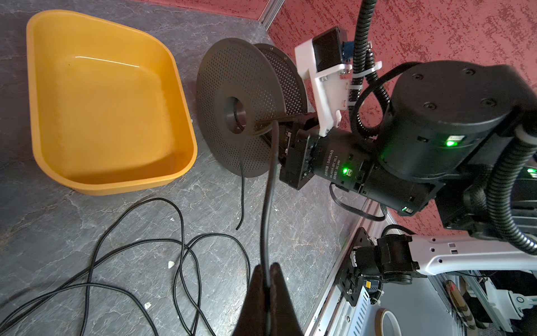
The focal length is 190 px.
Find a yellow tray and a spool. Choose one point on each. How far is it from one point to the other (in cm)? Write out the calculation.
Yellow tray: pixel (101, 111), depth ~ 29.1 cm
Spool: pixel (249, 87), depth ~ 26.3 cm
Difference across the image ~ 23.3 cm
Depth difference = 29.1 - 26.3 = 2.8 cm
Total distance = sqrt(difference across the image**2 + depth difference**2) = sqrt(23.3**2 + 2.8**2) = 23.5 cm
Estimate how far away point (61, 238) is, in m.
0.22
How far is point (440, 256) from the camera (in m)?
0.33
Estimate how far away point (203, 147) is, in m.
0.37
